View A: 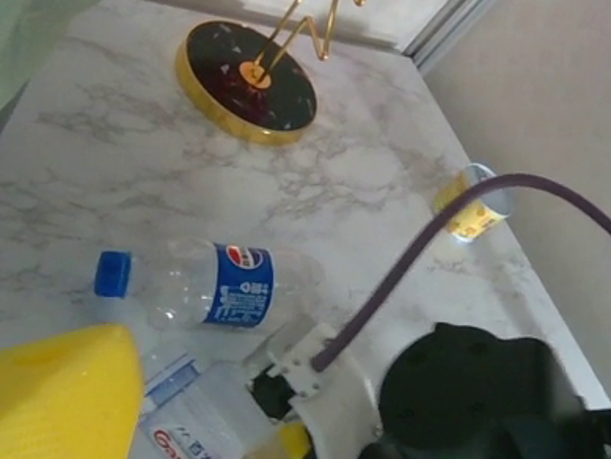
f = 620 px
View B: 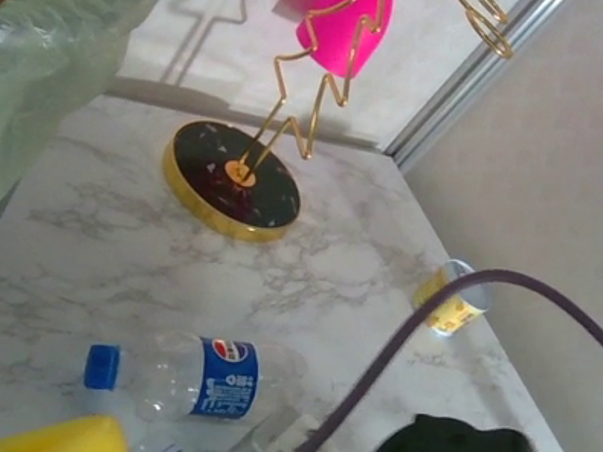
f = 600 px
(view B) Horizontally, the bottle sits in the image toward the left.
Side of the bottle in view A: left.
